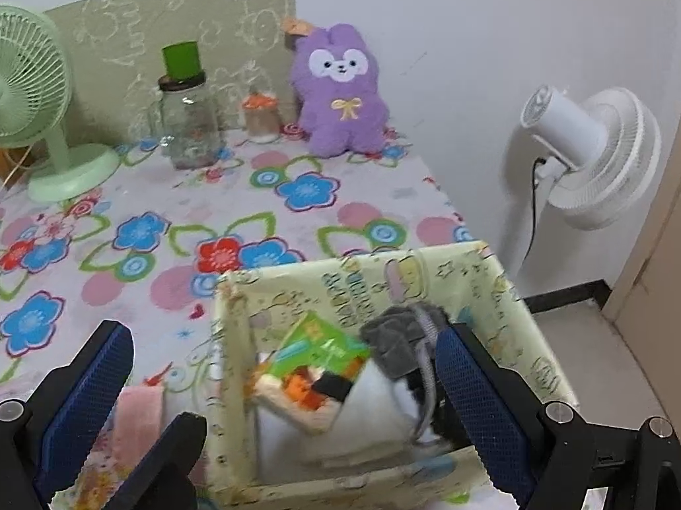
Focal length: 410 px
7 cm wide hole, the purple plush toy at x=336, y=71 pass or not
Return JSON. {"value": false}
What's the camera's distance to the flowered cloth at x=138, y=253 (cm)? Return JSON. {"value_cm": 45.1}
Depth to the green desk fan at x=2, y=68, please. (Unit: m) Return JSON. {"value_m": 0.402}
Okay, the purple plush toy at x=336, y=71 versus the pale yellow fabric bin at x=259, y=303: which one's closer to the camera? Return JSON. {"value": "pale yellow fabric bin"}
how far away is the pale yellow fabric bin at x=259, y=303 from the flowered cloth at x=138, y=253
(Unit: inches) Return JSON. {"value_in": 9.1}
